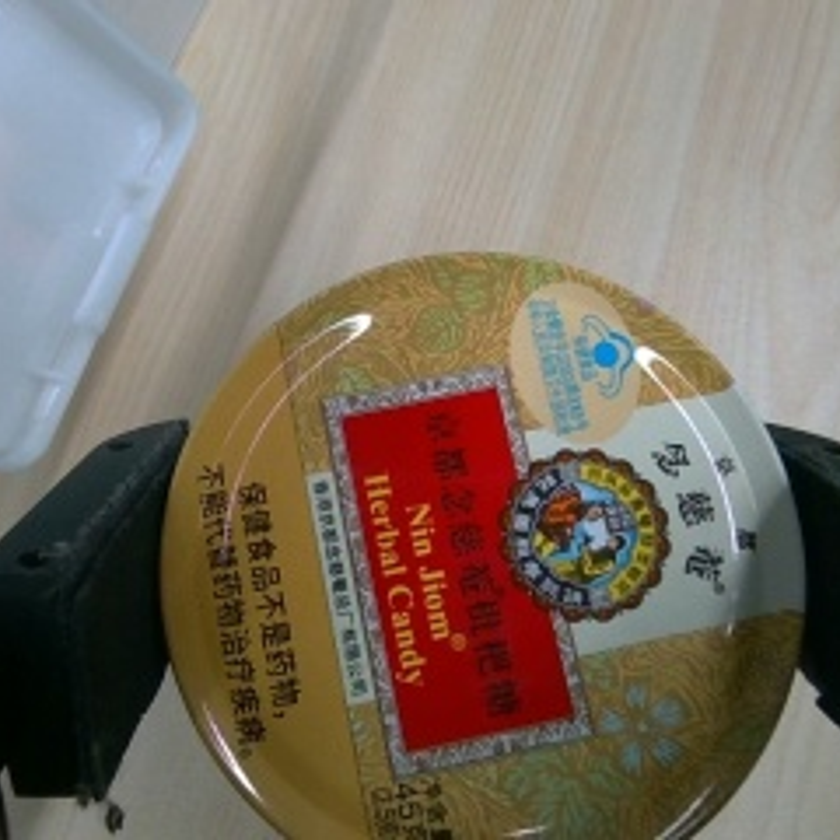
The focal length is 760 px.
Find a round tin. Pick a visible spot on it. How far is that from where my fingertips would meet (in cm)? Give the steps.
Where the fingertips would meet: pixel (464, 471), depth ≈ 11.4 cm
Round tin: pixel (484, 544), depth ≈ 7.8 cm
Forward = object depth − fingertip depth = 7.8 − 11.4 = -3.6 cm
Right of the fingertips ≈ -0.1 cm
Down from the fingertips ≈ 0.5 cm
Total distance = √(forward² + right² + down²) = √((-3.6)² + (-0.1)² + 0.5²) = 3.6 cm
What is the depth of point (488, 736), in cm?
7.5
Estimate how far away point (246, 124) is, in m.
0.19
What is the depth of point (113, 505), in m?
0.08
